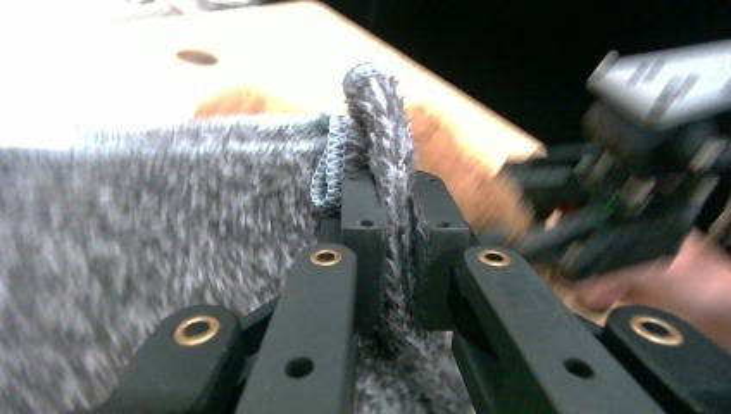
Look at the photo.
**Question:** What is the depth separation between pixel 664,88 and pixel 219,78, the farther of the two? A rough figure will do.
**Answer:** ~22 cm.

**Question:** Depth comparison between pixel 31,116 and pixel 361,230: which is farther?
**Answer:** Pixel 31,116.

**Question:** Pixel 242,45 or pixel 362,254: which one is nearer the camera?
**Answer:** Pixel 362,254.

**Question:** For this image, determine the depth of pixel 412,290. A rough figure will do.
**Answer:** ~9 cm.

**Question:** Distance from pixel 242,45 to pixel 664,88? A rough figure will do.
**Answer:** ~42 cm.

